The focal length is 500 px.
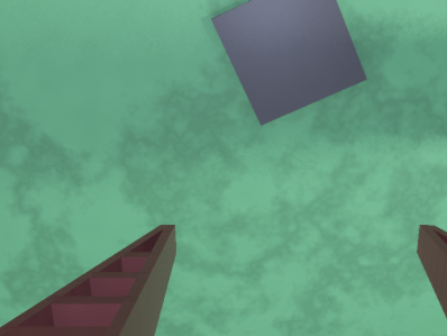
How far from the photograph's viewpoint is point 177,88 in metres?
0.419

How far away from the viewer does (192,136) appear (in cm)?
43.4

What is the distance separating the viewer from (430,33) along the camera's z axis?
15.33 inches

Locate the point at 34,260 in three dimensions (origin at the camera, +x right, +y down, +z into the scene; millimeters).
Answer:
(-173, 84, 487)

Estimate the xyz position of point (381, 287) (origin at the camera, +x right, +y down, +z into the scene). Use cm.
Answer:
(15.2, 11.6, 47.9)

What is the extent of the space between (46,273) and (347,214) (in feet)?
0.935

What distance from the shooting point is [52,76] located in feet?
1.386

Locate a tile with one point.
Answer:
(290, 46)

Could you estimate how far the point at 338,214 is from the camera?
453 millimetres

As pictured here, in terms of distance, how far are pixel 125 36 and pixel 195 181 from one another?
136 mm

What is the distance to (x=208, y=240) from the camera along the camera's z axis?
0.469 meters

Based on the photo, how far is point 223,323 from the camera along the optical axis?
50.2cm

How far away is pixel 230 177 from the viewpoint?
0.446m
